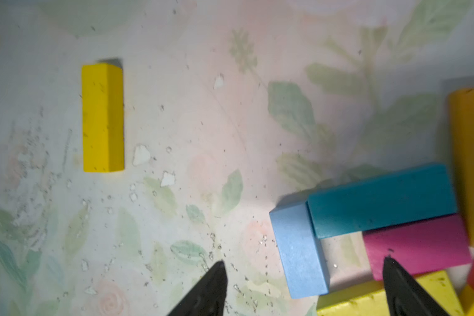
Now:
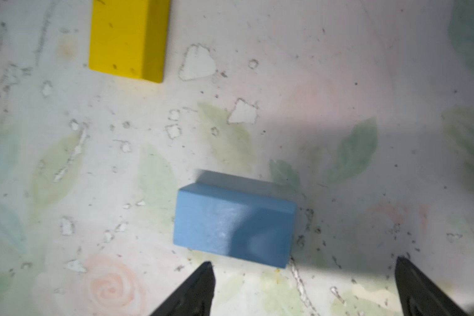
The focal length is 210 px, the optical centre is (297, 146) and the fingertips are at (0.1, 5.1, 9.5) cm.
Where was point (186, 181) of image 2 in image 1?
[143, 226]
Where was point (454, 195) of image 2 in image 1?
[293, 210]
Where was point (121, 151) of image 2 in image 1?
[108, 214]
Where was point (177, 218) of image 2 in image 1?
[141, 251]
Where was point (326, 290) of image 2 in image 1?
[232, 288]
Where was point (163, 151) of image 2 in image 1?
[129, 209]
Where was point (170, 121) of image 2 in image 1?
[131, 191]
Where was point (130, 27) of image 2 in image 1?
[100, 146]
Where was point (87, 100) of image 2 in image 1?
[89, 186]
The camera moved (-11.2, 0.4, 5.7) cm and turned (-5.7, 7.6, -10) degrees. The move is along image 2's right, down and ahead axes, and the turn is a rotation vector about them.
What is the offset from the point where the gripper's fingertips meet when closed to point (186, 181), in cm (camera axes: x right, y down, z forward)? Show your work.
Match in image 1: (143, 226)
Lens distortion: small
Without the rotation = (143, 226) rotated by (5.7, -7.6, 10) degrees = (89, 178)
Parallax in x = 89 - 186 = -97 px
Pixels from centre = 89 - 297 = -208 px
Depth = (focal length * move right - pixels from centre * move ahead) / parallax = (210 * (-11.2) - (-208) * 5.7) / (-97) = (-2352 - (-1185.6)) / (-97) = -1166.4 / (-97) = 12.0 cm
Right of the camera = (x - centre x) * depth / focal length = (186 - 297) * 12.0 / 210 = -6.3 cm
Down from the camera = (y - centre y) * depth / focal length = (181 - 146) * 12.0 / 210 = 2.0 cm
Offset = (right, down, depth) - fingertips = (-6.3, 2.0, 12.0) - (0.1, 5.1, 9.5) = (-6.4, -3.1, 2.5) cm
Would closing now pinch that exact spot? no
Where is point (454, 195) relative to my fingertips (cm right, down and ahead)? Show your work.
Match in image 1: (293, 210)
Lens distortion: small
Without the rotation = (293, 210) rotated by (5.7, -7.6, 10) degrees = (256, 185)
Parallax in x = 256 - 454 = -198 px
Pixels from centre = 256 - 297 = -41 px
Depth = (focal length * move right - pixels from centre * move ahead) / parallax = (210 * (-11.2) - (-41) * 5.7) / (-198) = (-2352 - (-233.7)) / (-198) = -2118.3 / (-198) = 10.7 cm
Right of the camera: about 8.0 cm
Down from the camera: about 2.3 cm
Offset = (right, down, depth) - fingertips = (8.0, 2.3, 10.7) - (0.1, 5.1, 9.5) = (7.9, -2.8, 1.2) cm
Would closing now pinch that exact spot? no
